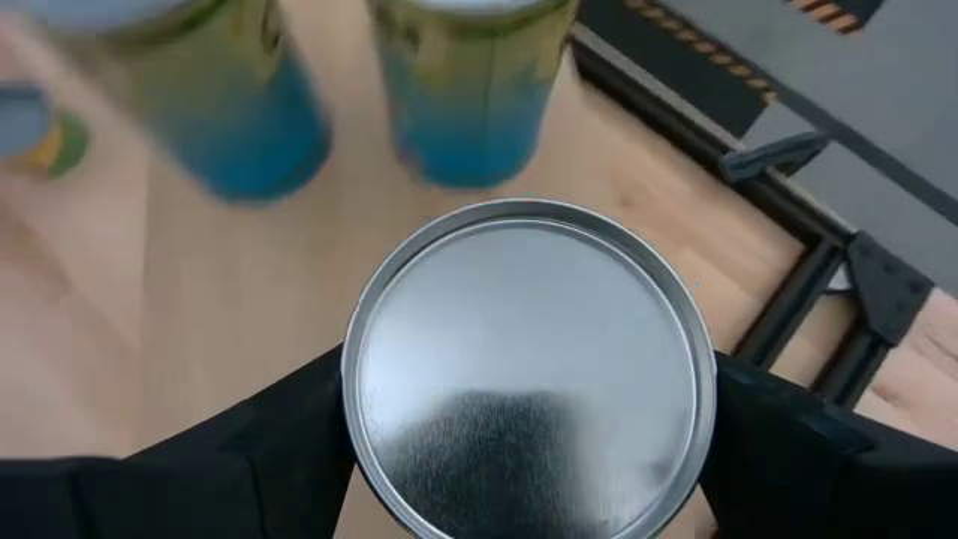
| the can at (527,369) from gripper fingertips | 1.6cm |
